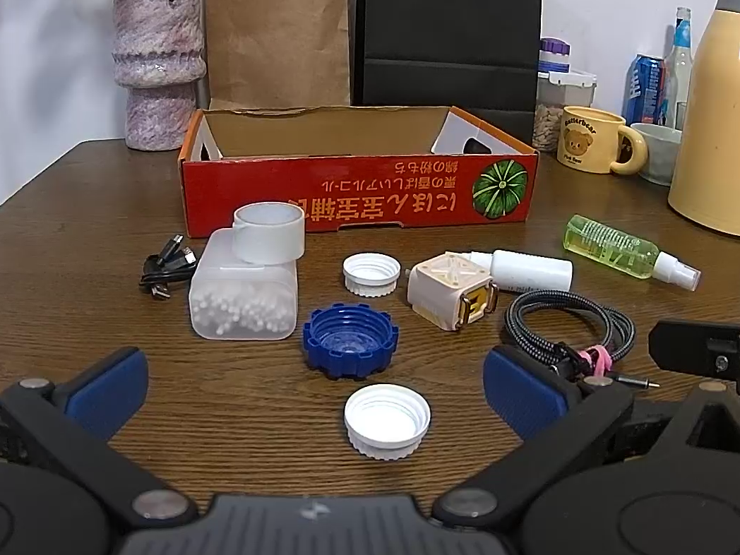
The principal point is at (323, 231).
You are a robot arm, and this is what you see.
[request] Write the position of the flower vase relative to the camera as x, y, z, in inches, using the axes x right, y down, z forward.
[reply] (-8.3, -8.1, 26.0)
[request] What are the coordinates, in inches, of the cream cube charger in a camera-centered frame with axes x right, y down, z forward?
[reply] (3.3, 1.7, 12.5)
